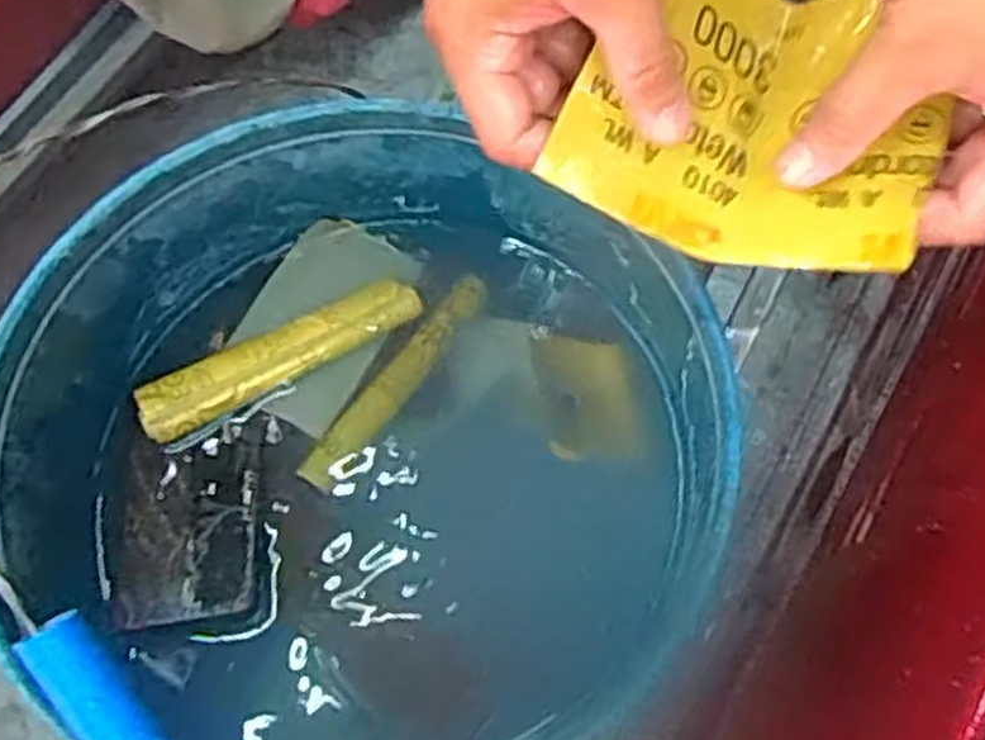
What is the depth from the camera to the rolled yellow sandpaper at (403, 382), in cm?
50.9
